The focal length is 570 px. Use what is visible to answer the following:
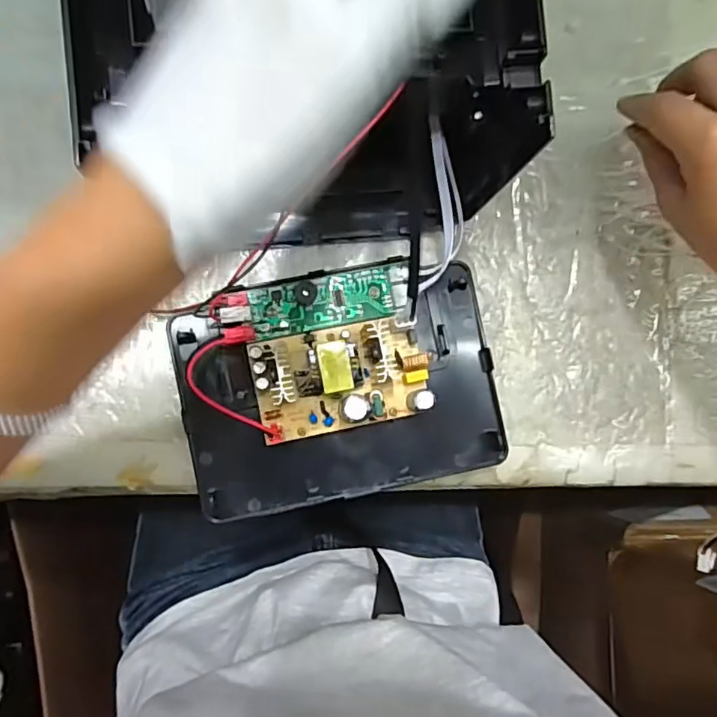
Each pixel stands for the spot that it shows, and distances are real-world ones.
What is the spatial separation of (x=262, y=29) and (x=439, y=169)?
0.701 ft

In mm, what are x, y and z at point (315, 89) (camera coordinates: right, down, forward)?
(-10, -64, 138)

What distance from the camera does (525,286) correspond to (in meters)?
0.38

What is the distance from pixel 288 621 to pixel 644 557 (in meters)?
0.41

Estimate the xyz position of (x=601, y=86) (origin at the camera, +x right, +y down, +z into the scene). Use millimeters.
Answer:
(159, -178, 392)

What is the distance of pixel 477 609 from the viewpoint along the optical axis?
1.559 ft

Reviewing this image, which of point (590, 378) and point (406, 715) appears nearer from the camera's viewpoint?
point (406, 715)

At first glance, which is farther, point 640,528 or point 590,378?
point 640,528

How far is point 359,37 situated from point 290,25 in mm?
17

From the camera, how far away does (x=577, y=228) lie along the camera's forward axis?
1.259 ft

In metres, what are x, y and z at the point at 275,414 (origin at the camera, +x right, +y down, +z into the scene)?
(-0.049, 0.033, 0.328)

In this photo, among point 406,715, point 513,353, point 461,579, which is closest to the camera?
point 406,715

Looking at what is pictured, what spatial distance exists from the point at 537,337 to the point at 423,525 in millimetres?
251

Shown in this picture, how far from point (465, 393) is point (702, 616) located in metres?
0.36

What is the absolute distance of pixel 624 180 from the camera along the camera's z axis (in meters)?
0.39

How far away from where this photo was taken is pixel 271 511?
33.5cm

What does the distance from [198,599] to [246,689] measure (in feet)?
0.54

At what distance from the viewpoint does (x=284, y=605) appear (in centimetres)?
42.7

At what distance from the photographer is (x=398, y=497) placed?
0.55 m

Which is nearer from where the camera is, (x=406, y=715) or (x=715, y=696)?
(x=406, y=715)

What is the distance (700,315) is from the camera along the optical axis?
0.39m

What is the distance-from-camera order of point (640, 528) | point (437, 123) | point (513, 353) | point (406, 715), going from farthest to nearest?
point (640, 528) > point (513, 353) > point (437, 123) > point (406, 715)

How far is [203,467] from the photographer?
33.2 centimetres
